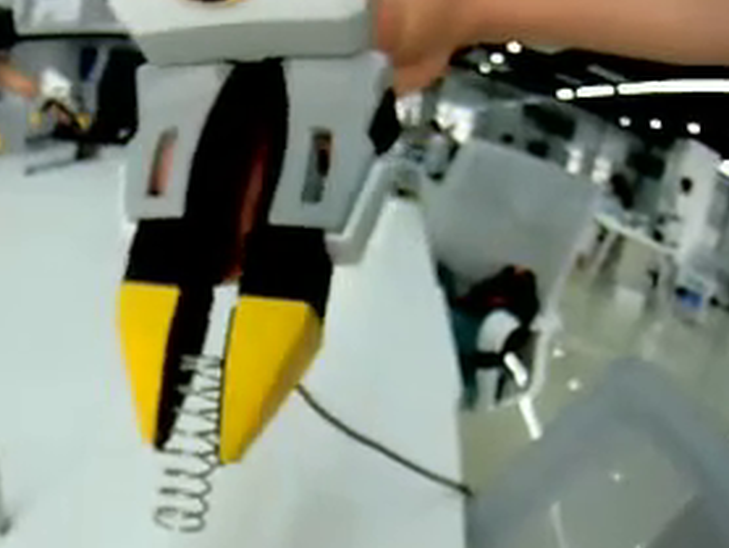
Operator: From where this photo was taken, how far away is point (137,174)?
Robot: around 16.4cm
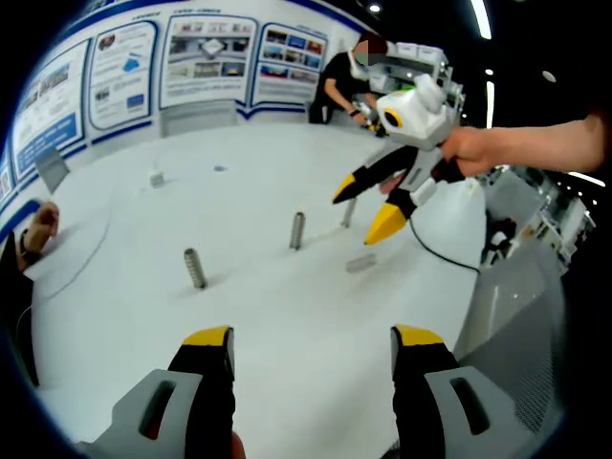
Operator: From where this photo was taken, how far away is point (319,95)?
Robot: around 130.7cm
